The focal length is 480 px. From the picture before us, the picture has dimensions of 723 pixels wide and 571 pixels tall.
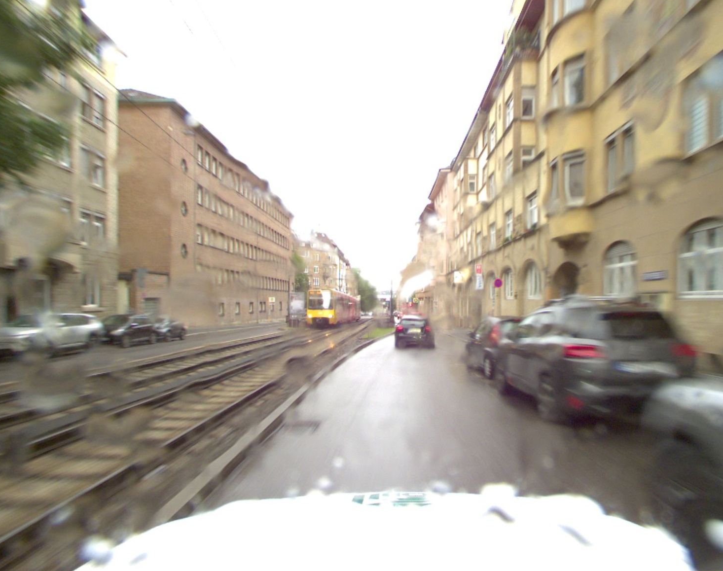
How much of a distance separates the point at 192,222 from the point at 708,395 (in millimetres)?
41107

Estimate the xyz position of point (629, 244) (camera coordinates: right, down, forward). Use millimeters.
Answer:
(7717, -1147, 13440)

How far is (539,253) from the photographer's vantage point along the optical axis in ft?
69.1

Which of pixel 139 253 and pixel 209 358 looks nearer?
pixel 209 358

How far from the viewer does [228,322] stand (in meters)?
48.6

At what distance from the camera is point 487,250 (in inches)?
1283

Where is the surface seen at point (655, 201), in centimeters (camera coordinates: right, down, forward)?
(749, -209, 1190)

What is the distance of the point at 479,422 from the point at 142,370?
1029 centimetres

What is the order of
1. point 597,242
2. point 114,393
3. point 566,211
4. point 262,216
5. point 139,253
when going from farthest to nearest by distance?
point 262,216 → point 139,253 → point 566,211 → point 597,242 → point 114,393

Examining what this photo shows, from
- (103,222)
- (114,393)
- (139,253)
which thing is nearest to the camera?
(114,393)

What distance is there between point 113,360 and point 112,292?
14346mm

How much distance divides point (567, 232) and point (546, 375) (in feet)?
37.6

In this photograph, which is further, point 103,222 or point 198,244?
point 198,244

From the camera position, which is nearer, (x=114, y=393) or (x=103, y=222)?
(x=114, y=393)

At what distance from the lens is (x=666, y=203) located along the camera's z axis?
11.4 metres

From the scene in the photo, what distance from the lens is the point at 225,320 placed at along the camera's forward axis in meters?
47.9

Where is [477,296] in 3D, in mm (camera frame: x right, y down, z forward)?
(9324, 906, 37580)

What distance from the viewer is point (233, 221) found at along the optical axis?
50.5 m

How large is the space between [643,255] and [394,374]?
736 cm

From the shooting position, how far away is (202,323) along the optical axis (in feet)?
138

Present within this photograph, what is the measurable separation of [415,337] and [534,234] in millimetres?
7710

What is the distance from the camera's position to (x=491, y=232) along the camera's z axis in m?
32.4

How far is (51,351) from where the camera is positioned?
16717 millimetres
